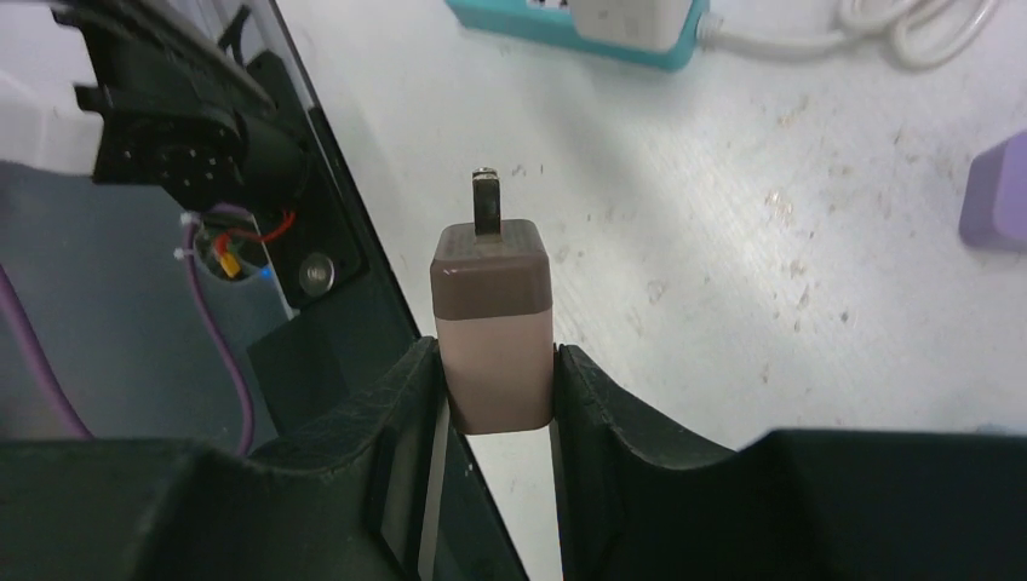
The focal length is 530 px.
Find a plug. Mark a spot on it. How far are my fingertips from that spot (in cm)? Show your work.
Where the fingertips would meet: pixel (499, 354), depth ≈ 14.9 cm
Plug: pixel (489, 265), depth ≈ 11.3 cm
Forward = object depth - fingertip depth = 11.3 - 14.9 = -3.6 cm
Right of the fingertips ≈ -0.1 cm
Down from the fingertips ≈ -2.3 cm
Straight-line distance = √(forward² + right² + down²) = √((-3.6)² + (-0.1)² + (-2.3)²) = 4.3 cm
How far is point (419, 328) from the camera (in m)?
0.352
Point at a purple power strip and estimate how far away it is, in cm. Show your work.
Location: (993, 223)
Edge pixels: (993, 148), (993, 248)
Size in pixels = 248 - 148 = 100 px
Actual size ≈ 4.5 cm
Depth = focal length × actual size / size in pixels = 530 × 4.5 / 100 = 23.9 cm
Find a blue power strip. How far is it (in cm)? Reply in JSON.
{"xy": [557, 30], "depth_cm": 31.1}
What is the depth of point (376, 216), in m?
0.370
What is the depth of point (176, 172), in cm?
28.5
